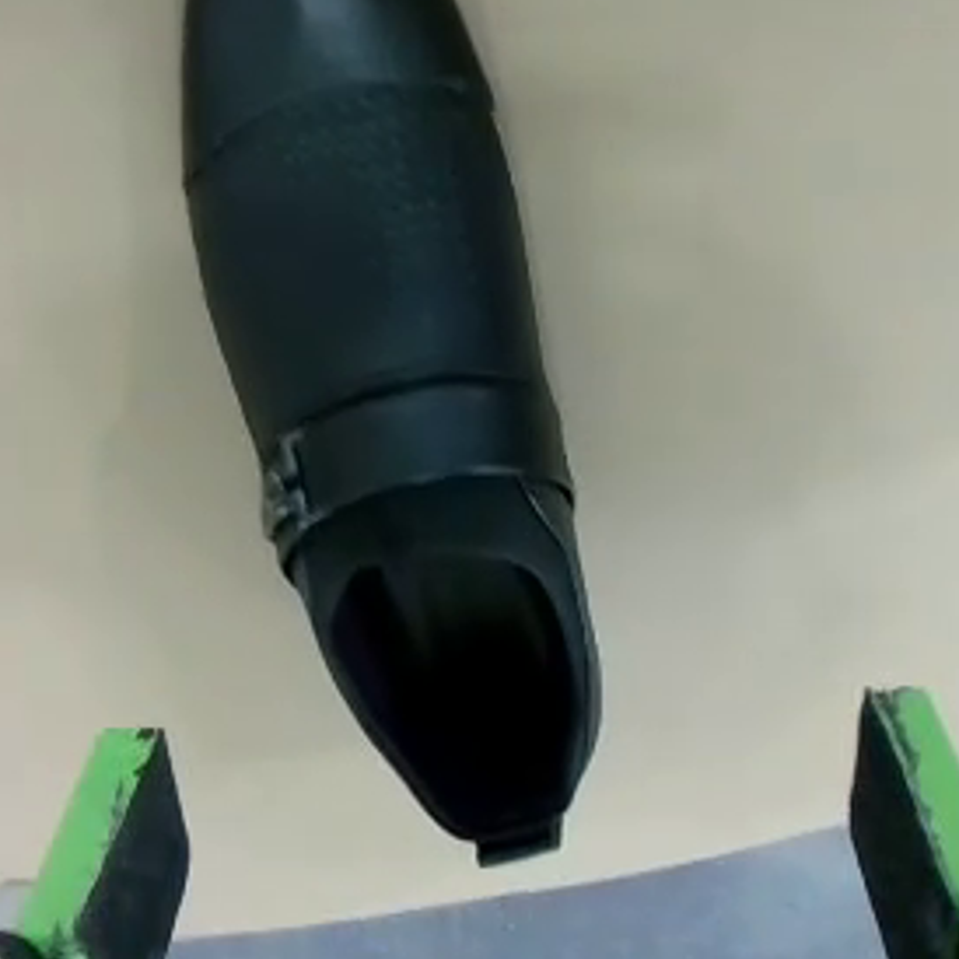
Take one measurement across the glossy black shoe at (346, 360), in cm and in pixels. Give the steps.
Actual span ~ 7.4 cm
Edge pixels: (236, 384), (533, 321)
Apparent span = sqrt((533 - 236)**2 + (384 - 321)**2) = 304 px
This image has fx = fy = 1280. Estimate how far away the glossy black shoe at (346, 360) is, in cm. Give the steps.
Distance from the camera = focal length * actual span / apparent span = 1280 * 7.4 / 304 = 31.2 cm
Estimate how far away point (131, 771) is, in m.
0.13
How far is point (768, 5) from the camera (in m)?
0.32
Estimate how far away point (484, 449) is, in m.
0.28
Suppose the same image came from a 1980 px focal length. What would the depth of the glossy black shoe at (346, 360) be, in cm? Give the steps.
Distance from the camera = focal length * actual span / apparent span = 1980 * 7.4 / 304 = 48.2 cm
